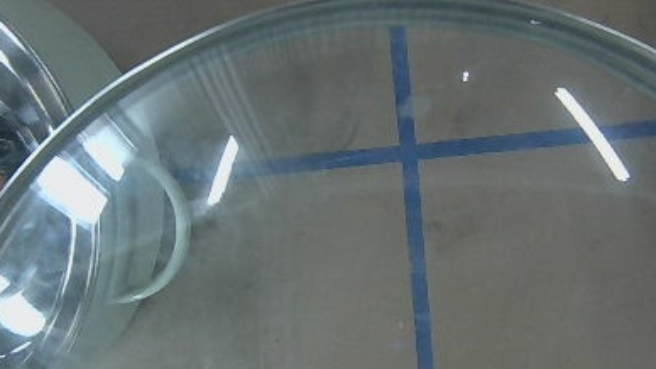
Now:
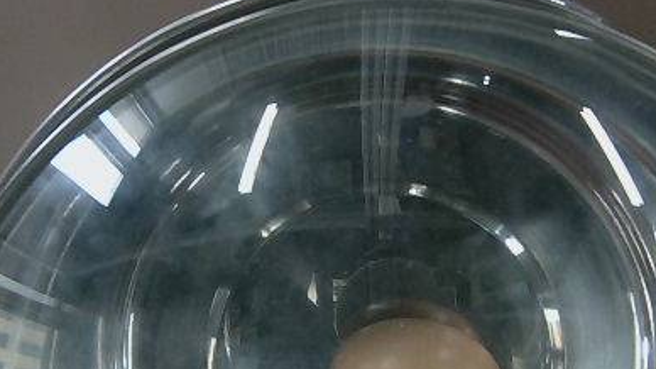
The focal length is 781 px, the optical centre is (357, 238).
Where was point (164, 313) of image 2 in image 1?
out of view
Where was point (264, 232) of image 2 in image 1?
out of view
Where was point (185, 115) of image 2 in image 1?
out of view
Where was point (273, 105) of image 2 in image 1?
out of view
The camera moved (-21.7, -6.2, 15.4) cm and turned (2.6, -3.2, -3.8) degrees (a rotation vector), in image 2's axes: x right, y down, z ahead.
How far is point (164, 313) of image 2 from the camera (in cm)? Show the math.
Match in image 1: out of view, so can't triangulate
Depth: about 24.7 cm
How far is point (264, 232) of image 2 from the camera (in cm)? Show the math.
Match in image 1: out of view, so can't triangulate
Depth: about 24.6 cm
